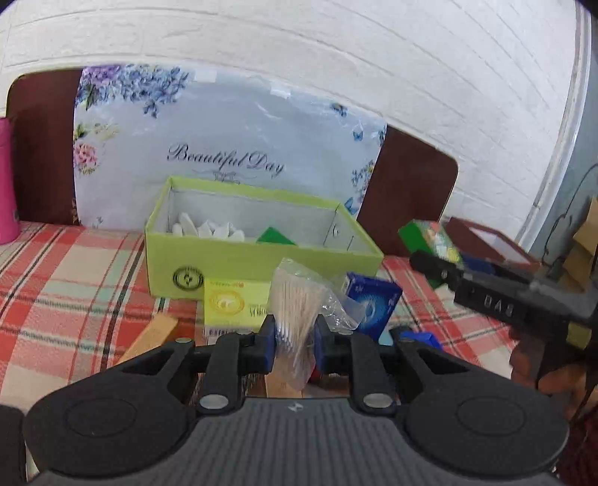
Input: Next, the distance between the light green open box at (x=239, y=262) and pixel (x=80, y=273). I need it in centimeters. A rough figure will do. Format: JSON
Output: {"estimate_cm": 22}
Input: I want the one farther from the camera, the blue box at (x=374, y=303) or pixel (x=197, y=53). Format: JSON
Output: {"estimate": "pixel (x=197, y=53)"}
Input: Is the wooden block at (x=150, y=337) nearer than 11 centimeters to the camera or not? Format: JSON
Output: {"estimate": false}
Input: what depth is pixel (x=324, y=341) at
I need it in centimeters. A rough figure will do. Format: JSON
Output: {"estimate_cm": 10}
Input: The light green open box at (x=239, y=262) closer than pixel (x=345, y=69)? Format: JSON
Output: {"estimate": true}
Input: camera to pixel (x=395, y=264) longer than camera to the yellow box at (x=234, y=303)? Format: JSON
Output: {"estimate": true}
